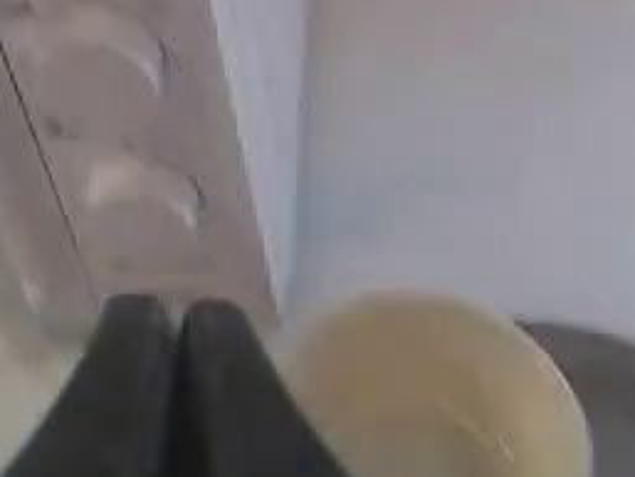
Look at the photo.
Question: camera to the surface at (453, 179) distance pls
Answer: 63.4 cm.

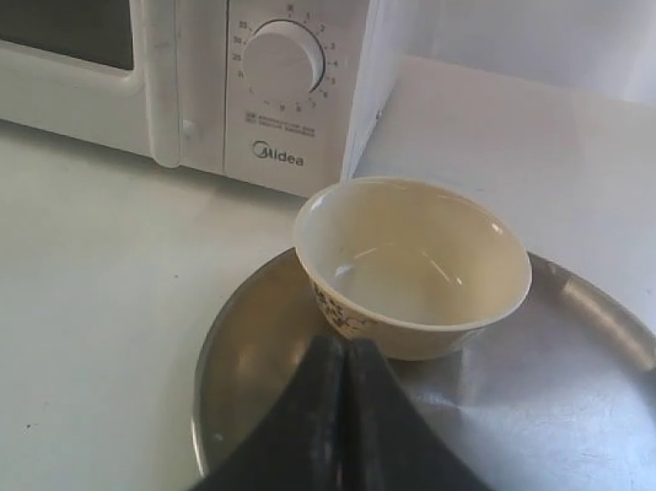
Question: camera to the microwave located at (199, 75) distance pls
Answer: 37.8 cm.

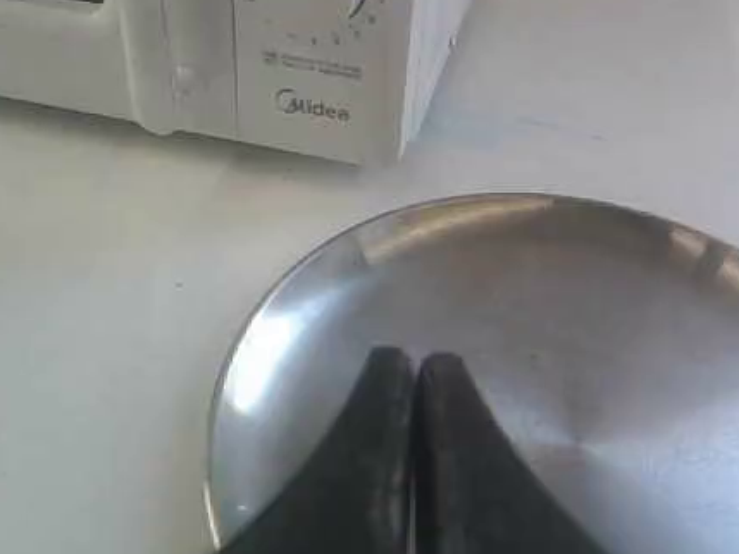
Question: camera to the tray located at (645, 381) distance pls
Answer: 33.6 cm.

